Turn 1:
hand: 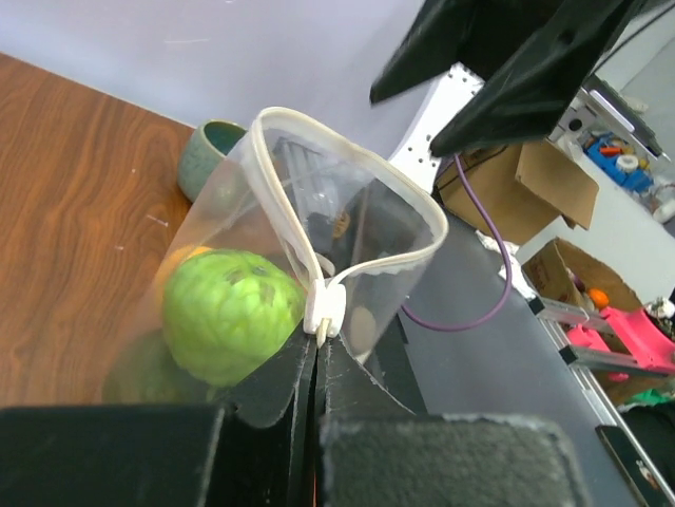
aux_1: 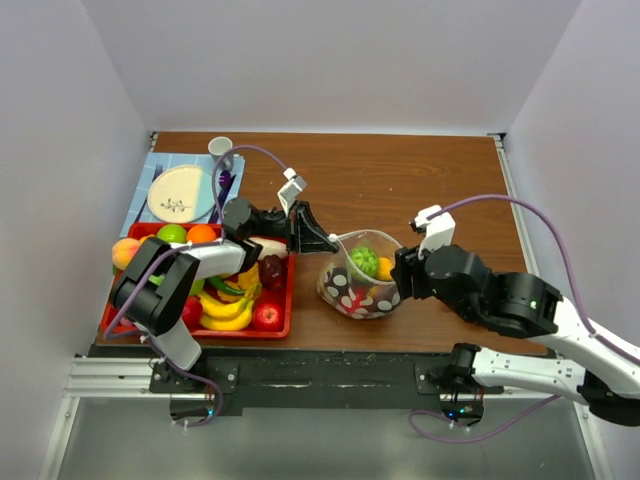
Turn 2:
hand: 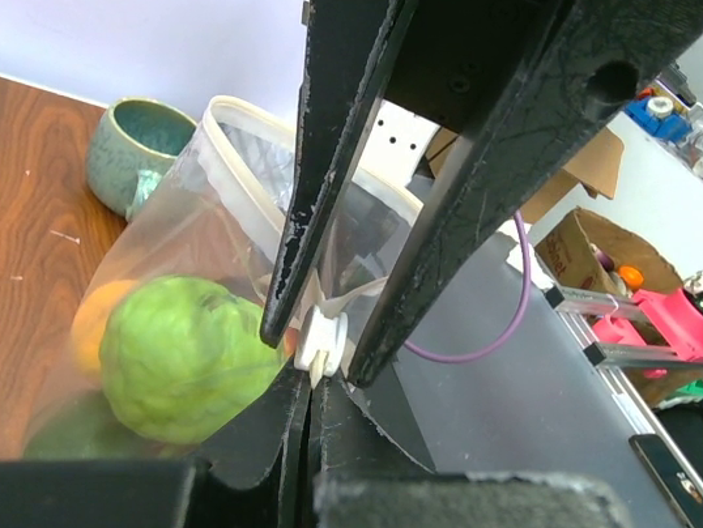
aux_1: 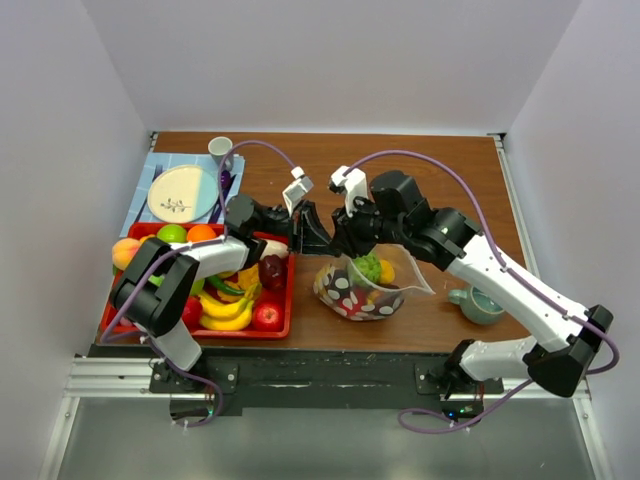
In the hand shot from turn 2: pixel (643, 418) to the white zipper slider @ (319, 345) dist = 77 cm
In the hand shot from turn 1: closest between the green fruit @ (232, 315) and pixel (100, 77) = the green fruit @ (232, 315)
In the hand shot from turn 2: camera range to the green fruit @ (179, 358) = 17 cm
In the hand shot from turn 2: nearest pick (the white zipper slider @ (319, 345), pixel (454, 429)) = the white zipper slider @ (319, 345)
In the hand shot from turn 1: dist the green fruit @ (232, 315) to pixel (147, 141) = 45 cm
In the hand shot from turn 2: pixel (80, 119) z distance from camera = 55 cm
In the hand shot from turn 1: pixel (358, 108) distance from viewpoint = 72 cm
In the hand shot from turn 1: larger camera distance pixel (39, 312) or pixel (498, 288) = pixel (498, 288)
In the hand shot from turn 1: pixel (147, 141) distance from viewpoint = 53 cm
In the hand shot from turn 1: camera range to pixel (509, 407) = 56 cm
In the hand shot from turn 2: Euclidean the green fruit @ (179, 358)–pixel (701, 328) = 100 cm
